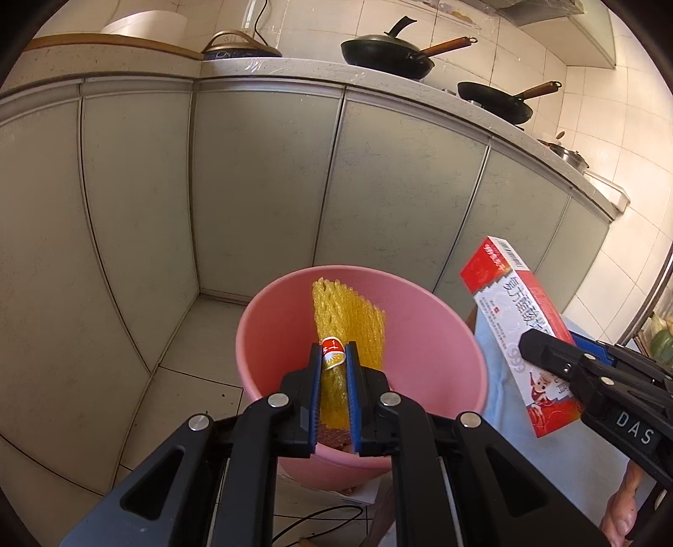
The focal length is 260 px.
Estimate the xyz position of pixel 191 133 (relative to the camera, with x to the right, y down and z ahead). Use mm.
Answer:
(-378, -399, 520)

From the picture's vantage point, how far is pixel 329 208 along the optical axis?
2.184ft

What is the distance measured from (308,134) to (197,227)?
42.5 centimetres

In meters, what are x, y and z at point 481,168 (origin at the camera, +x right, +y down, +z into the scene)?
(0.402, -0.318, 0.575)

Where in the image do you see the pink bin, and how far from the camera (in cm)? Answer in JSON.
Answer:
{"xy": [442, 336], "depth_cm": 27.1}

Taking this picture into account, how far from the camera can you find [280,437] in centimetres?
6.7

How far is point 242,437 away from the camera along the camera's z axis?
2.36 inches

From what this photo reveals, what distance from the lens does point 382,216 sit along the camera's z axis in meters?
0.676

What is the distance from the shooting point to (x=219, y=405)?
571 millimetres

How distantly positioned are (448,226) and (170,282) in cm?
80.3

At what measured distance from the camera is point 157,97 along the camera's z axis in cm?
33.2

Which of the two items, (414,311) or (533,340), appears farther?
(414,311)

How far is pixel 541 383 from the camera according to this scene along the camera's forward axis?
109 millimetres

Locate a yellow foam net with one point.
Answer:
(348, 324)

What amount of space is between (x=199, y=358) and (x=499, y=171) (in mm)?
1015

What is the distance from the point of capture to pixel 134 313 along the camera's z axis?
0.454m

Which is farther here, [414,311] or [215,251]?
[215,251]

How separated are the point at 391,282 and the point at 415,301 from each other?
1.44 inches

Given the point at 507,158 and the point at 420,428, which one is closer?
the point at 420,428
